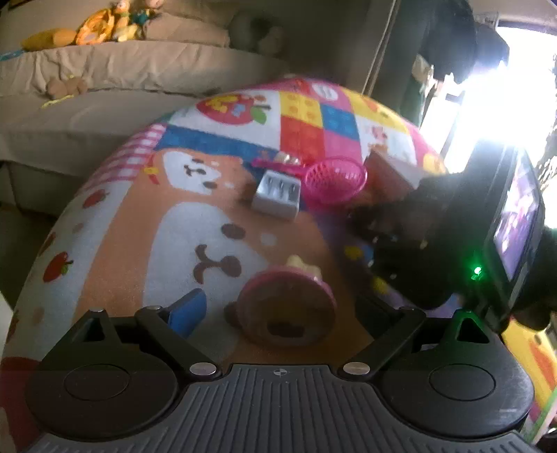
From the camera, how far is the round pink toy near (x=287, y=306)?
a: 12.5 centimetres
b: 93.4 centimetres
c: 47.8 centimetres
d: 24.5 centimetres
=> a
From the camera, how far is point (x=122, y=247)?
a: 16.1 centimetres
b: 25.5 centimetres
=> a
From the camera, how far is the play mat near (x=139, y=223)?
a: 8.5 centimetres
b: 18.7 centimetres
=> b
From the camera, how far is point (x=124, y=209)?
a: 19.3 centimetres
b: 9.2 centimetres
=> a
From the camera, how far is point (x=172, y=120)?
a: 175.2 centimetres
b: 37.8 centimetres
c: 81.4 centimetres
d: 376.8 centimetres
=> b
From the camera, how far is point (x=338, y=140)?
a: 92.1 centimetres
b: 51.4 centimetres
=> b
